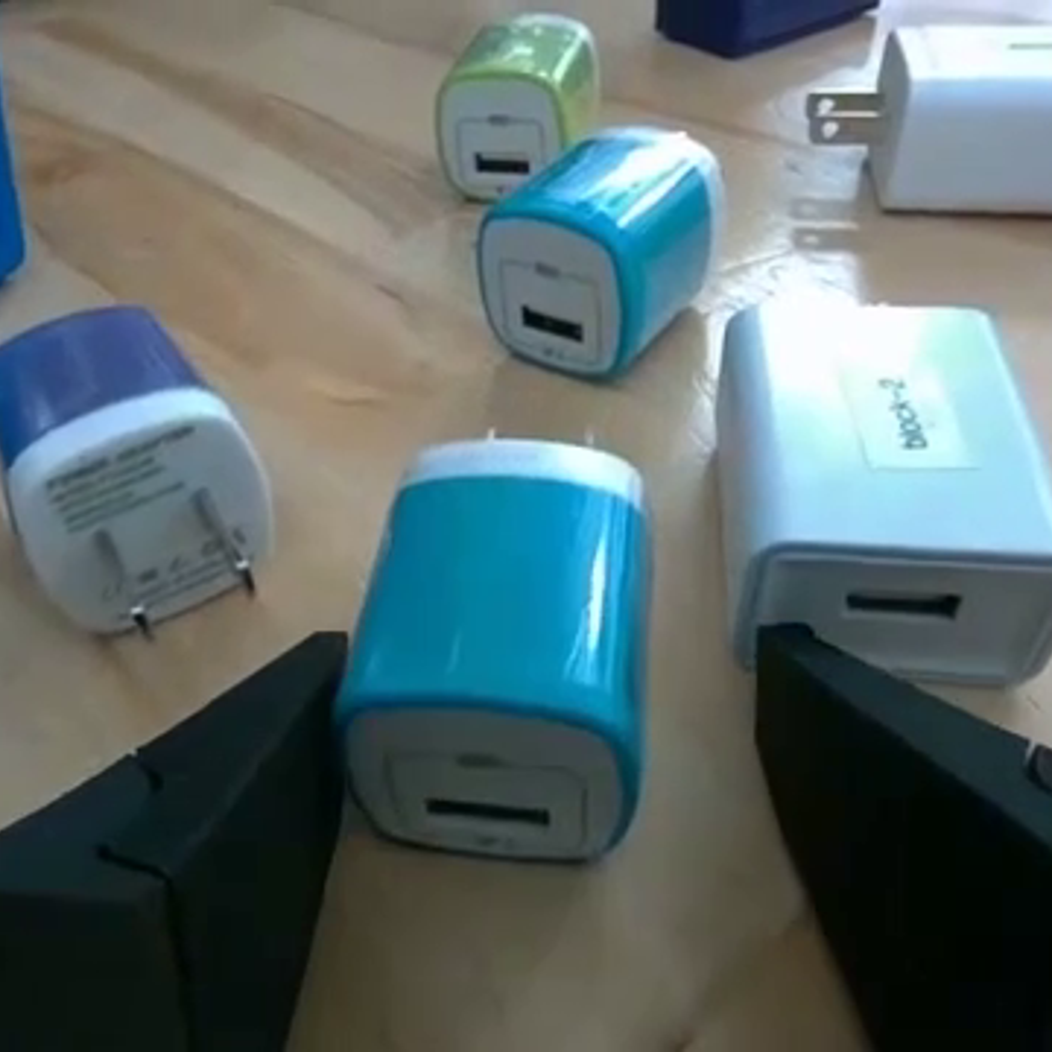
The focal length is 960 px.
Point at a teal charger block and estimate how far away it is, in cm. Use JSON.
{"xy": [492, 696], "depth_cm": 8.1}
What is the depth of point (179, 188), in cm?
23.1
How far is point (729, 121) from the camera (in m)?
0.238
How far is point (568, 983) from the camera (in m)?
0.092
